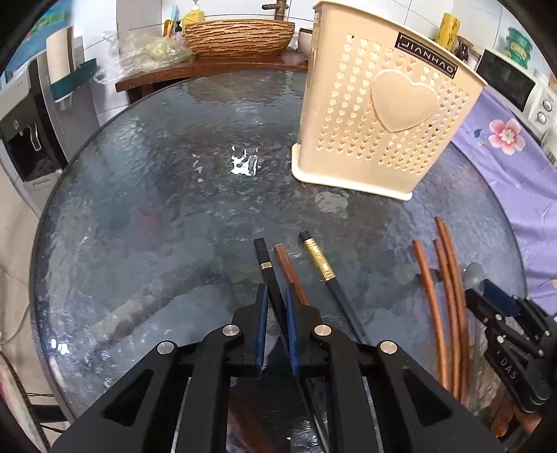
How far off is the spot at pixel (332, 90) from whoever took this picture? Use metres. 0.116 metres
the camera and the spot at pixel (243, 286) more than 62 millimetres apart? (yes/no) Yes
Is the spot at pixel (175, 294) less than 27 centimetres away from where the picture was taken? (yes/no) Yes
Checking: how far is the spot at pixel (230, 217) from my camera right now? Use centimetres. 16.2 centimetres
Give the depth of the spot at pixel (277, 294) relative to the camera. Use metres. 0.130 metres
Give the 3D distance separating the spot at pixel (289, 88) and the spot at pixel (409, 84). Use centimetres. 31.7 centimetres
